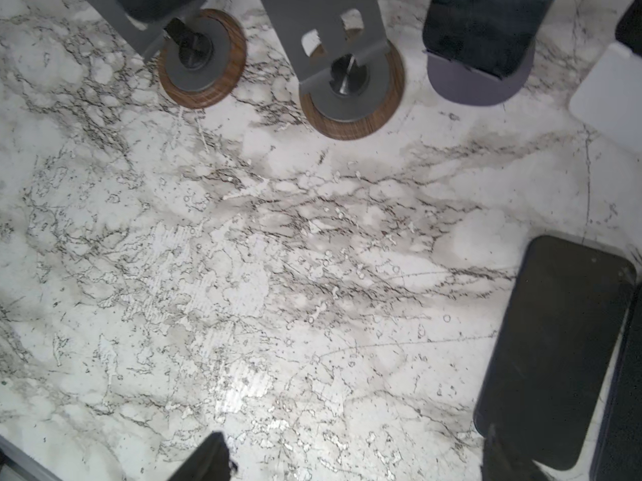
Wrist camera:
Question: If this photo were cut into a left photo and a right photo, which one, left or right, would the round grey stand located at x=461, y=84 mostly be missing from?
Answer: left

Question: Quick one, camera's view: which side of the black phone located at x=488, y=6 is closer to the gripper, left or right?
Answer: left

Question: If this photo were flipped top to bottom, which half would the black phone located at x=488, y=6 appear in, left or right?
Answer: right

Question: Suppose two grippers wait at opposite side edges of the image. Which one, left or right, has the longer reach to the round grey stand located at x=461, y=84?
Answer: left

